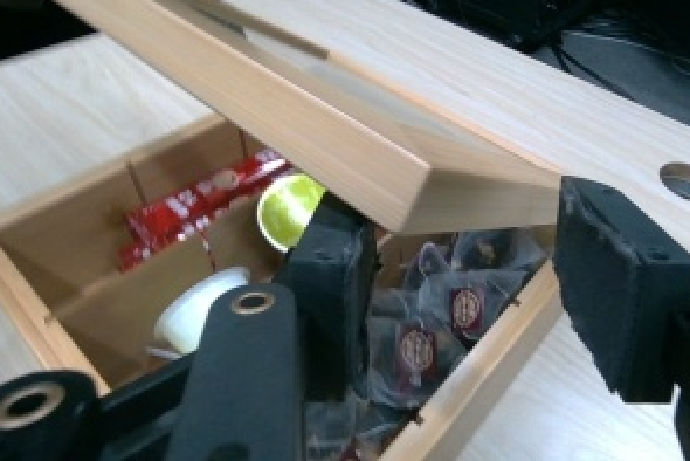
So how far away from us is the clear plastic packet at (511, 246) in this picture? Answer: 0.272 m
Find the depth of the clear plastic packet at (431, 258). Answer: 0.269 m
